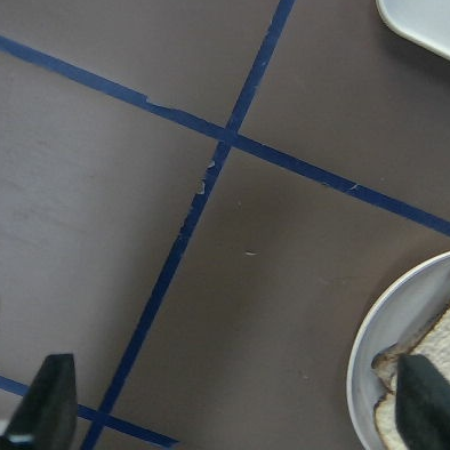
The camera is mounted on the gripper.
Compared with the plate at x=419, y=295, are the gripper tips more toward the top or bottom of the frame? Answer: Bottom
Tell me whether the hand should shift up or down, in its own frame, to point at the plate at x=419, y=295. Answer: Down
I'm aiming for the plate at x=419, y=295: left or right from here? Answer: Right
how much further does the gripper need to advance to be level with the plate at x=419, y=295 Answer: Approximately 9.2 inches
